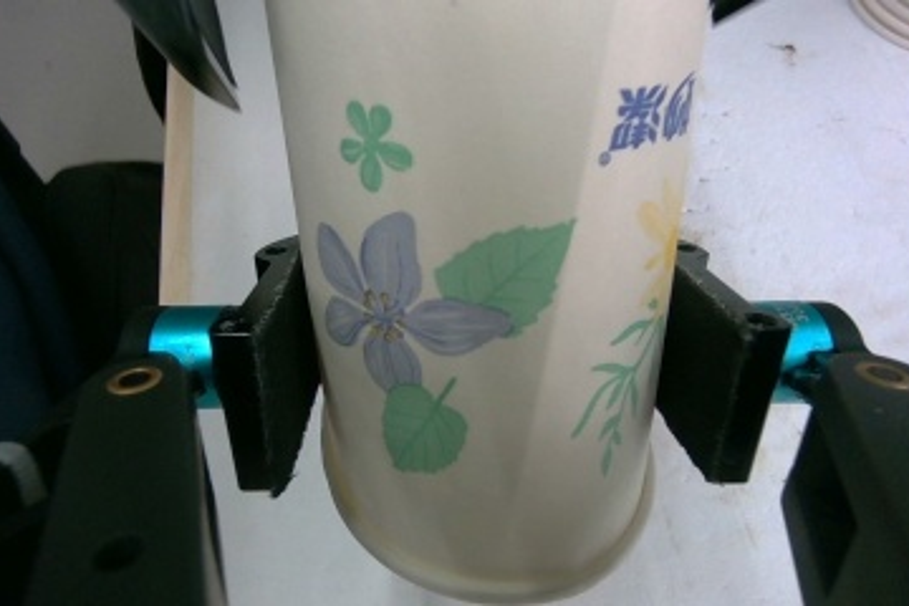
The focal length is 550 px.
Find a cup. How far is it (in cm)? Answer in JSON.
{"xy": [486, 117], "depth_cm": 6.0}
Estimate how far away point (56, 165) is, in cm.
105.6
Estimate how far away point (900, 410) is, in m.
0.062
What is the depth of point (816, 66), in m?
0.236
